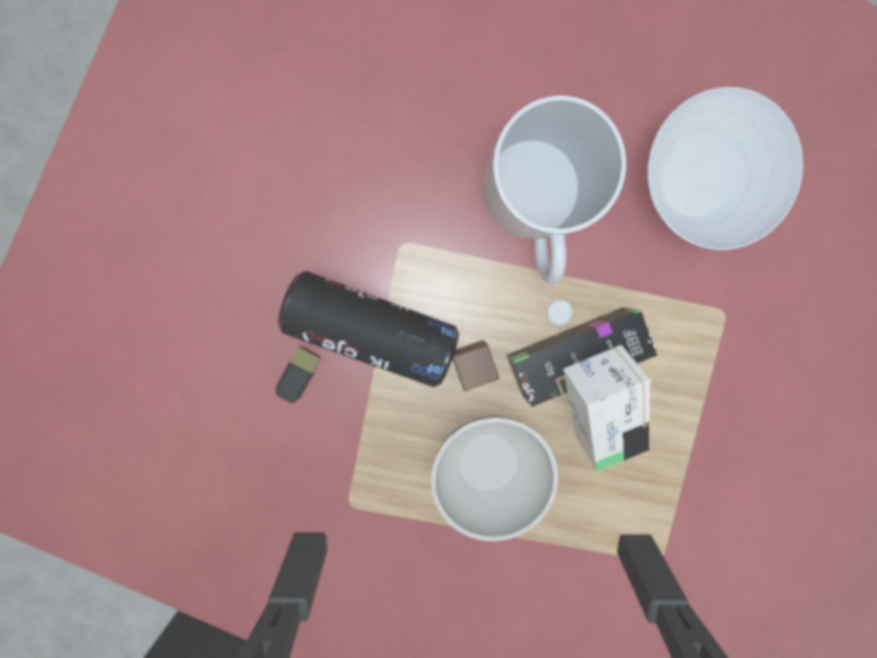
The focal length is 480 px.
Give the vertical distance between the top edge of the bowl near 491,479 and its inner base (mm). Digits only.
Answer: 37
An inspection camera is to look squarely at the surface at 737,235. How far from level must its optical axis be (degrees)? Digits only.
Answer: 32
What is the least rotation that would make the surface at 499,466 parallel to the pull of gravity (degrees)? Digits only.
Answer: 90
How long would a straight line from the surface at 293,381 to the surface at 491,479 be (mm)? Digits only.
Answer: 190
